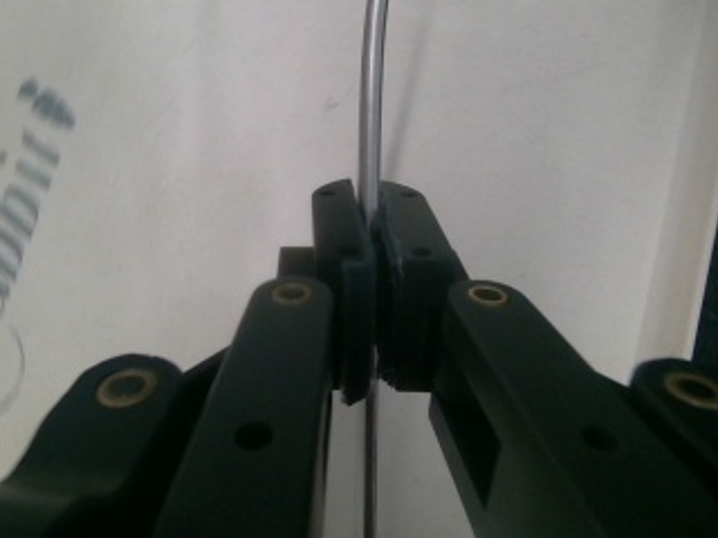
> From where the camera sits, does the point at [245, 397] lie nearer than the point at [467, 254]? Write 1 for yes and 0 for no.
1
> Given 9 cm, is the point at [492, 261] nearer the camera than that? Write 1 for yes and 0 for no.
0
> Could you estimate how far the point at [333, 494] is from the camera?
Approx. 14.8 cm.
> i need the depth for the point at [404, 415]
Approx. 15.5 cm.
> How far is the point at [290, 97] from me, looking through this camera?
Approx. 15.8 cm.
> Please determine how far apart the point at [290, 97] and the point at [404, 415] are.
Approx. 10.9 cm.
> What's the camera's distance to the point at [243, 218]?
Approx. 15.1 cm.
